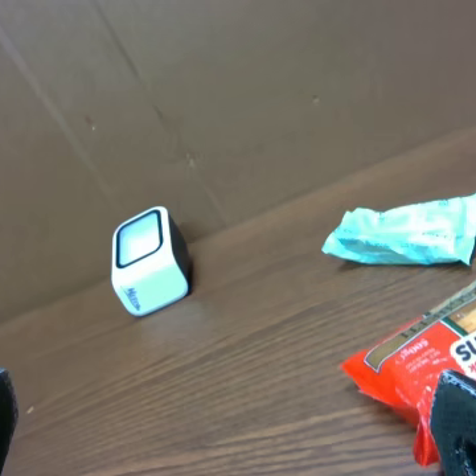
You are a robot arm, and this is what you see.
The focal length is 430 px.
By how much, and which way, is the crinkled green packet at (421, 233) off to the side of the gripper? 0.18 meters to the right
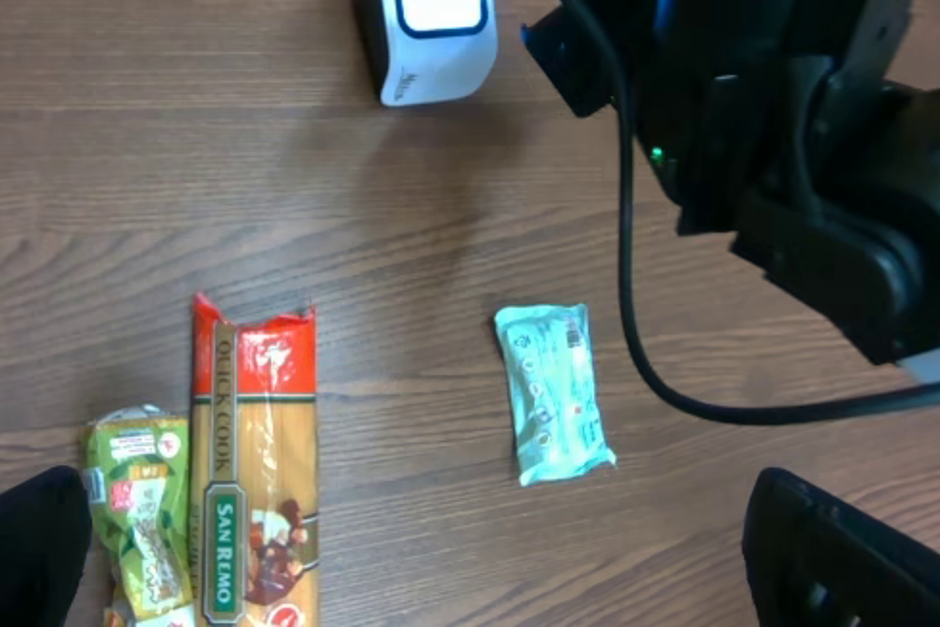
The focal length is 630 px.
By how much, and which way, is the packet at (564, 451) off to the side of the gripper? 0.12 meters to the right
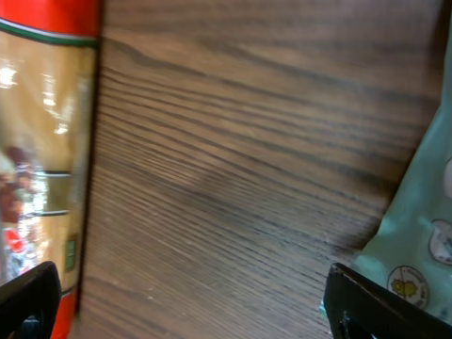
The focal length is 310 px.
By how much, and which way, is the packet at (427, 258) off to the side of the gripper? 0.09 meters to the right
